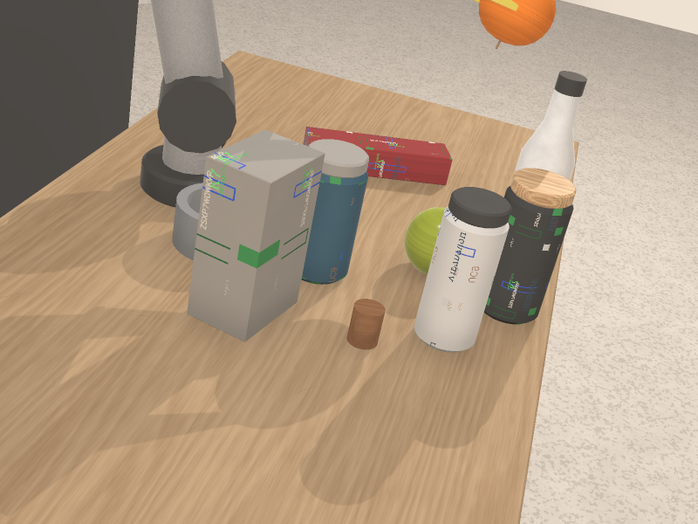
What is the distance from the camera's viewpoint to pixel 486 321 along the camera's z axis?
39.71 inches

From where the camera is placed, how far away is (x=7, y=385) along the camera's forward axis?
785mm

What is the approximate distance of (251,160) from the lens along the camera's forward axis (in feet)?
2.786

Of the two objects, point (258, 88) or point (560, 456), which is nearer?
point (258, 88)

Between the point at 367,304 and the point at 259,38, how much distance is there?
2.974 meters

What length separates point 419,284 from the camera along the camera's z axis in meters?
1.050

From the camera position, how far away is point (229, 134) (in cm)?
106.6

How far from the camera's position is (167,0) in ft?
3.282

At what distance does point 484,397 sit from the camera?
2.926 ft

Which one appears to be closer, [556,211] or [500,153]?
[556,211]

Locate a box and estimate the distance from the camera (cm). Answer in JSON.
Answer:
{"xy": [253, 232], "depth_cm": 84.5}

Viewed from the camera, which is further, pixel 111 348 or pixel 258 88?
pixel 258 88

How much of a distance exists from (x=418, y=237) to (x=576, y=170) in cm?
223.8

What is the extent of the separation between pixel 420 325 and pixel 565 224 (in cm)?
17.6

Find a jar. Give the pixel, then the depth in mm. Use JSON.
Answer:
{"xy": [530, 244], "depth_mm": 961}

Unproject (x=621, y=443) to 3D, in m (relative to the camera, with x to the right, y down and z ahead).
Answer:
(0.539, 0.358, 1.930)

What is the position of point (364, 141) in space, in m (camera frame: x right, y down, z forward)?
(0.020, -0.156, 1.266)

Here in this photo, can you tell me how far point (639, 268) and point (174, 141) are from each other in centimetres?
184.1

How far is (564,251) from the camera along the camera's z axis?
2.625m
